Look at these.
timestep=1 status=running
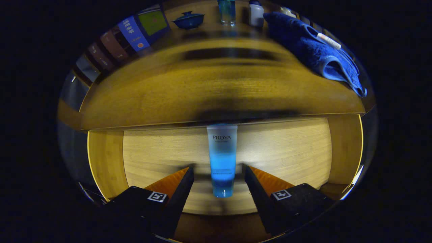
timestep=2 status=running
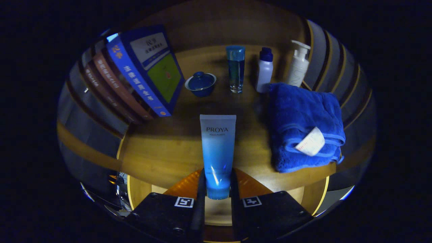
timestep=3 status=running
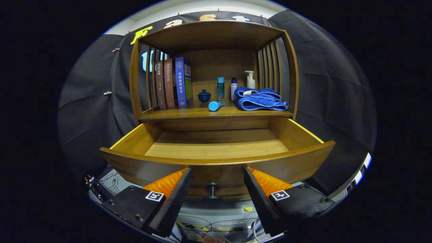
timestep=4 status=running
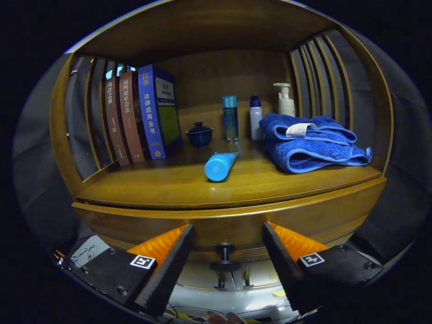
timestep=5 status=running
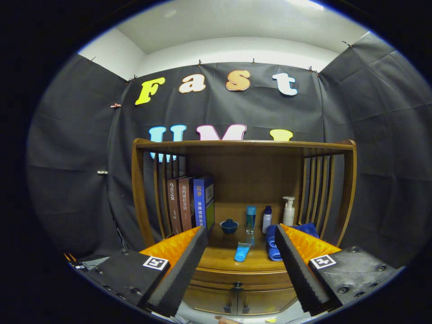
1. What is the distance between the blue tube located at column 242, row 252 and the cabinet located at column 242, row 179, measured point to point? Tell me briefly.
Somewhere around 358 mm.
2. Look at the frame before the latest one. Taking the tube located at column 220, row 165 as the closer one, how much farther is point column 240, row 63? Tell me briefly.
Point column 240, row 63 sits 182 mm further back.
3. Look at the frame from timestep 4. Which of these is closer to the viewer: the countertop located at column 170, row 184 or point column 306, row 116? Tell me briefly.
The countertop located at column 170, row 184, it seems.
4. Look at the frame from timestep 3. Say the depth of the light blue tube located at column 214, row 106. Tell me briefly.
Looks like 364 mm.
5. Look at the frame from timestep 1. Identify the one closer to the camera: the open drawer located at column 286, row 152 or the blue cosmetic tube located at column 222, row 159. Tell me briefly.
The blue cosmetic tube, by the look of it.
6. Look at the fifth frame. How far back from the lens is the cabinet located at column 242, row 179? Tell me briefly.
Around 638 mm.
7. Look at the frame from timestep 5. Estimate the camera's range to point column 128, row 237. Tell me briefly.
That's 1038 mm.
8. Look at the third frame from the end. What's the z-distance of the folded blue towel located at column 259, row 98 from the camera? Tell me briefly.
Approximately 346 mm.
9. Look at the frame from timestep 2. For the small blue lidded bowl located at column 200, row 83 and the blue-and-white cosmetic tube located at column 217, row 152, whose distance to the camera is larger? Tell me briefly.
I'd go with the small blue lidded bowl.
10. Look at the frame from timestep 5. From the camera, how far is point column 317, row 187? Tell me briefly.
419 mm, roughly.
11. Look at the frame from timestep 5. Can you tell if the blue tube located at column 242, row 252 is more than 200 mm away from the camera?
yes
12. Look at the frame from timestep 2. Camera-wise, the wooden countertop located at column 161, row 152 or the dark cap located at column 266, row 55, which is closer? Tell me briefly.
Pretty sure it's the dark cap.
